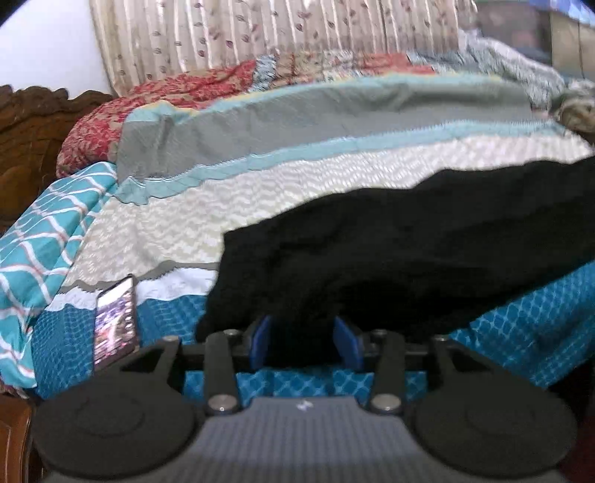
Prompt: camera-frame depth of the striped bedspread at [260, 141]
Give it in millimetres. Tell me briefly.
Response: 619 mm, roughly.

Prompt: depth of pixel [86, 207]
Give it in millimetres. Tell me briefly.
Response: 479 mm, roughly.

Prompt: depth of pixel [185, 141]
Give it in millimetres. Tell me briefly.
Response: 652 mm, roughly.

